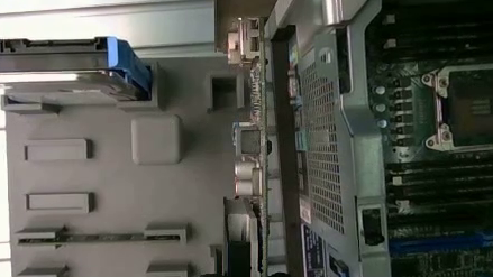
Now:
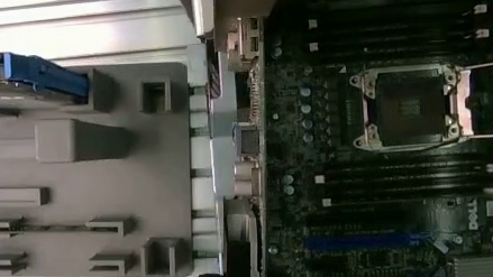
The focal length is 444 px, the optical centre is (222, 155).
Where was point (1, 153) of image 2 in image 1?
[42, 154]
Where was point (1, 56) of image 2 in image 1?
[101, 41]
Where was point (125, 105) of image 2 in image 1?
[183, 103]
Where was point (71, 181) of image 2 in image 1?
[119, 185]
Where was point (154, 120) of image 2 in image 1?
[218, 118]
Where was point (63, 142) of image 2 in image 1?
[167, 142]
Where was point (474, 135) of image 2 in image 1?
out of view
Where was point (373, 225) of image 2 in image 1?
[444, 227]
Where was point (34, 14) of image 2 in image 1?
[76, 0]
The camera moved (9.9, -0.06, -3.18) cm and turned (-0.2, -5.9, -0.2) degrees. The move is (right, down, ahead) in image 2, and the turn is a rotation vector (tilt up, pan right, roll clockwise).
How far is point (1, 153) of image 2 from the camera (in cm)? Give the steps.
In image 1: (42, 154)
Lens distortion: small
Corrected for the turn = (42, 154) rotated by (0.2, 5.9, 0.2) degrees = (93, 152)
Shift in x = 93 - 1 = 92 px
Pixels from centre = 93 - 222 = -129 px
Depth = (focal length · move right - pixels from centre · move ahead) / shift = (444 · 9.9 - (-129) · (-3.18)) / 92 = (4395.6 - 410.22) / 92 = 3985.38 / 92 = 43.3 cm
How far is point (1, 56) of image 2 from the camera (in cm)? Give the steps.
In image 1: (101, 41)
Lens distortion: small
Corrected for the turn = (101, 41) rotated by (0.2, 5.9, 0.2) degrees = (149, 42)
Shift in x = 149 - 1 = 148 px
Pixels from centre = 149 - 222 = -73 px
Depth = (focal length · move right - pixels from centre · move ahead) / shift = (444 · 9.9 - (-73) · (-3.18)) / 148 = (4395.6 - 232.14) / 148 = 4163.46 / 148 = 28.1 cm
